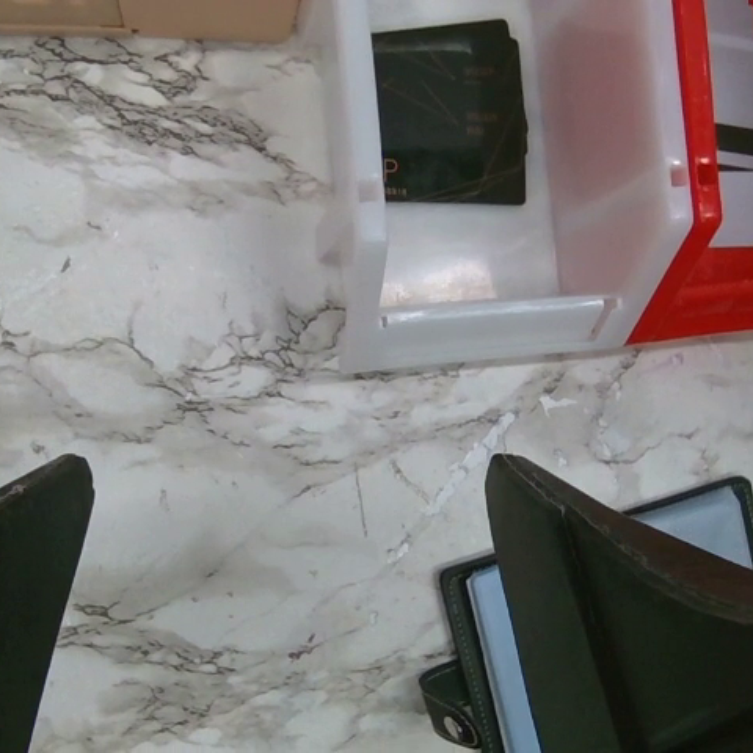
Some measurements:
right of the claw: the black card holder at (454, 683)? Yes
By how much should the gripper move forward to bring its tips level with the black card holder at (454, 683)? The black card holder at (454, 683) is 0.9 cm ahead.
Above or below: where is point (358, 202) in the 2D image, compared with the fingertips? In the 2D image, point (358, 202) is above the fingertips.
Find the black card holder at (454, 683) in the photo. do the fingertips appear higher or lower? The fingertips are higher in the photo.
